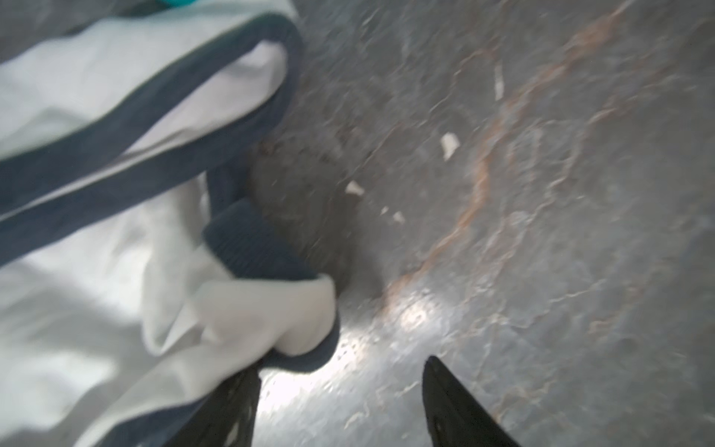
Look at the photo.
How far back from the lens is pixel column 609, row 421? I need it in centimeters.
About 13.7 cm from the camera.
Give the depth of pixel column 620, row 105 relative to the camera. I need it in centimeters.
Approximately 11.6 cm.
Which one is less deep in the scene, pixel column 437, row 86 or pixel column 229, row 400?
Pixel column 229, row 400, it seems.
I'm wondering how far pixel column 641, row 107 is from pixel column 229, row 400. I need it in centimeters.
They're about 20.1 cm apart.
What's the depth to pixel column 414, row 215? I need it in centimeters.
About 11.7 cm.
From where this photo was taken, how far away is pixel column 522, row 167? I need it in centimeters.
11.7 cm.
